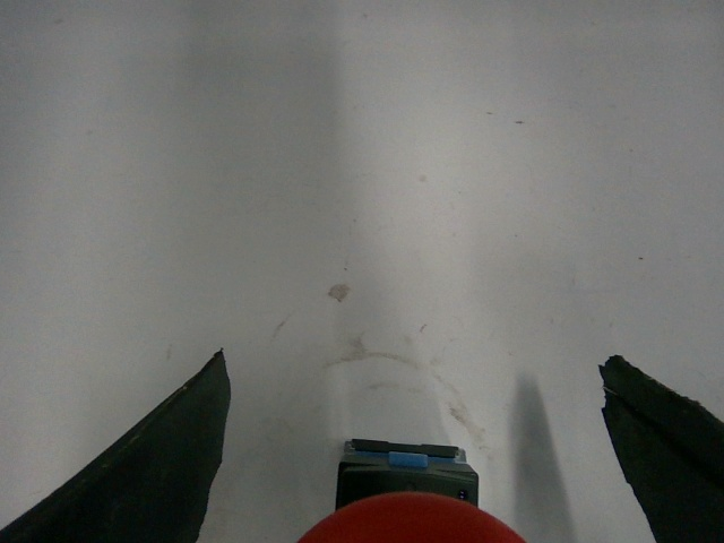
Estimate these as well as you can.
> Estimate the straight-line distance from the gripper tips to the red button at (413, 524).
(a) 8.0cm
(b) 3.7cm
b
